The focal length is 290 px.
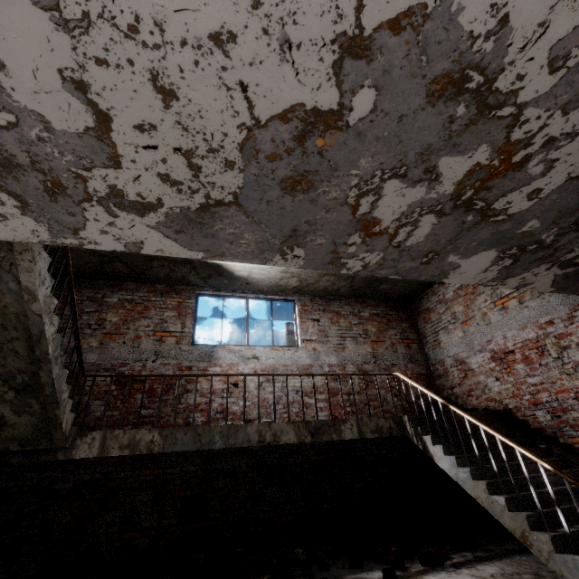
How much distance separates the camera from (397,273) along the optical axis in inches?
141

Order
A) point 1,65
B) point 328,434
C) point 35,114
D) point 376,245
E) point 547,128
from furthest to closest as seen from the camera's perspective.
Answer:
point 328,434 → point 376,245 → point 547,128 → point 35,114 → point 1,65

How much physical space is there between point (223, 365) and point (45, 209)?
4.81 meters

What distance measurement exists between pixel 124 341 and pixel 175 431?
9.25 ft

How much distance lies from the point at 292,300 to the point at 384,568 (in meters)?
5.52

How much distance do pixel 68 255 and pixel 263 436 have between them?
3733 millimetres

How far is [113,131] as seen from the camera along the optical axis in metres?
1.82

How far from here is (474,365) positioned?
21.9ft

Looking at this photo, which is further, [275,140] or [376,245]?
[376,245]

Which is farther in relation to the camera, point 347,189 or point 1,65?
point 347,189

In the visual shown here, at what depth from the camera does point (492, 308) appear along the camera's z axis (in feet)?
20.8

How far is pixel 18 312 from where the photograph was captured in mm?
2969

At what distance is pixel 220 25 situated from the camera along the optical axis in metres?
1.40

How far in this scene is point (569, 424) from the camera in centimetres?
488

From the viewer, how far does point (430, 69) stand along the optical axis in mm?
1630

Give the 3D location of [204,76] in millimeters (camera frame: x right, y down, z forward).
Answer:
(-468, -1167, 1586)

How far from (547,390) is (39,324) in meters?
7.71

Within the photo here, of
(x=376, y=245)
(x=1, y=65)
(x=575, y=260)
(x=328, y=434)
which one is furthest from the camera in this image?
(x=328, y=434)

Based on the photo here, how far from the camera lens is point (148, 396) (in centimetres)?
581

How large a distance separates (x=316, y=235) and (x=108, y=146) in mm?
1777

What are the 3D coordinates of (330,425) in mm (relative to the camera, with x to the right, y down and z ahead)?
(700, 2315, 4922)

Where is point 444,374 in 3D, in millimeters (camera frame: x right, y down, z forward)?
(4003, 2206, 7469)

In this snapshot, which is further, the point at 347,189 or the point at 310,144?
the point at 347,189
